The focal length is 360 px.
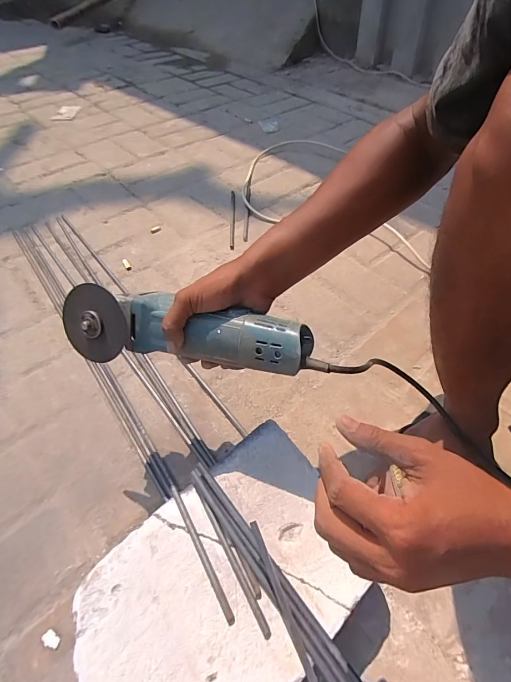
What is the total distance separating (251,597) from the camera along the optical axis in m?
0.354

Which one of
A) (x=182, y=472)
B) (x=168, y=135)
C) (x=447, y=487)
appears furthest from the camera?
(x=168, y=135)

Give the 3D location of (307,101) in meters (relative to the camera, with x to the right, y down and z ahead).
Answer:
(0.219, -0.978, 1.386)

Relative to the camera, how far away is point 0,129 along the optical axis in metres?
1.365

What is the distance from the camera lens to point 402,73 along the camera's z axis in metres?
1.669

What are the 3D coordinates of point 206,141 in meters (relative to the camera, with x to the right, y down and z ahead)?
(-0.156, -0.666, 1.172)

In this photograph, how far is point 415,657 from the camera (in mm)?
375

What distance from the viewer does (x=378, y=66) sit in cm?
171.8

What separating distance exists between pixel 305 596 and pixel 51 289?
2.306 feet

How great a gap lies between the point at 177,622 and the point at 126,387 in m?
0.337

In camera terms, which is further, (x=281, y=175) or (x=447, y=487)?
(x=281, y=175)

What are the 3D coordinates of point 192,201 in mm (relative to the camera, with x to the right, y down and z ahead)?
(-157, -370, 936)

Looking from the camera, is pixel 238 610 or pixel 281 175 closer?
pixel 238 610

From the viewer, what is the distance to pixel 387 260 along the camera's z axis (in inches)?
29.54

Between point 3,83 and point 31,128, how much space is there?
2.214ft

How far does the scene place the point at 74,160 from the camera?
3.757ft

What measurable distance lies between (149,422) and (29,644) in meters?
0.247

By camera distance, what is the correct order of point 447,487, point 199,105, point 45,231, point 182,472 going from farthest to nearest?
point 199,105 → point 45,231 → point 182,472 → point 447,487

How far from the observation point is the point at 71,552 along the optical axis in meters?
0.457

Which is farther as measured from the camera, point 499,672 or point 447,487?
point 499,672

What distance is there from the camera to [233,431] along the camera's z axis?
21.14 inches

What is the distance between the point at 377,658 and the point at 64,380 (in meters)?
0.559

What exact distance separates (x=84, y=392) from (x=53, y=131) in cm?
119.2
